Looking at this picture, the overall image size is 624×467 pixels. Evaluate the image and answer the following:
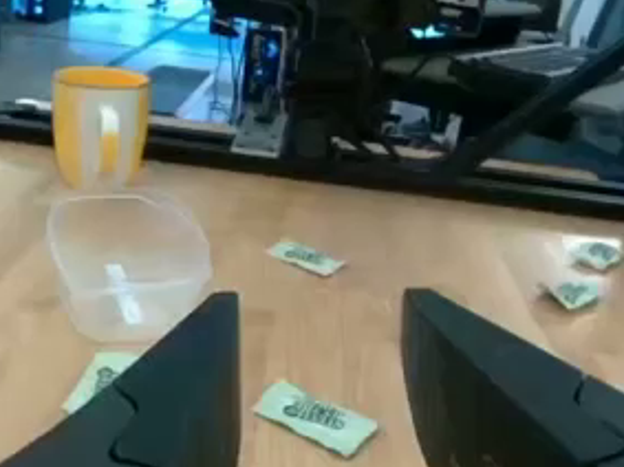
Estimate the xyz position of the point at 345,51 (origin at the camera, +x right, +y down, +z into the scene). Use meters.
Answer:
(0.031, -0.178, 0.691)

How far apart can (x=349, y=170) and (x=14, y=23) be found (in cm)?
467.6

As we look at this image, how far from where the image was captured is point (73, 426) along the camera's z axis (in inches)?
2.57

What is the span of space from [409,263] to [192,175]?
9.68 inches

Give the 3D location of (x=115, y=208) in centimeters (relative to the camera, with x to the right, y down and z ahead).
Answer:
(-14.6, -1.9, 52.0)

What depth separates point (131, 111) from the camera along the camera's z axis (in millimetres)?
596

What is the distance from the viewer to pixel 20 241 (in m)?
0.52

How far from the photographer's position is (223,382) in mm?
82

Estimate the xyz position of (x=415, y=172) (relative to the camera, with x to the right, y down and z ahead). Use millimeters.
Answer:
(105, -64, 747)

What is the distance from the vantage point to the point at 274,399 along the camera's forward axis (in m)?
0.39

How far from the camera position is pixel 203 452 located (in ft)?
0.23

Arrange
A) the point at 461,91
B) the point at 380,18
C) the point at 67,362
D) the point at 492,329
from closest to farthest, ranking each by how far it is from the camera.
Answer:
the point at 492,329 → the point at 67,362 → the point at 380,18 → the point at 461,91

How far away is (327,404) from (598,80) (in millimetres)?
488

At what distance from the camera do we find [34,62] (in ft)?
12.40

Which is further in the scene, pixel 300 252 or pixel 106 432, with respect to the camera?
pixel 300 252

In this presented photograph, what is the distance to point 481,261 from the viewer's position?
613 mm

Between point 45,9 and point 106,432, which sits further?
point 45,9

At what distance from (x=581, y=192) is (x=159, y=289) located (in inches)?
19.33

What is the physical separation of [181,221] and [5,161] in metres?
0.25

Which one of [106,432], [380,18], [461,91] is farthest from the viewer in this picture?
[461,91]

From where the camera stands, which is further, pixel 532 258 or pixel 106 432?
pixel 532 258

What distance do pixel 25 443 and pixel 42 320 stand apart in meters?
0.11

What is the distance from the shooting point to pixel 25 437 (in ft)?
1.10
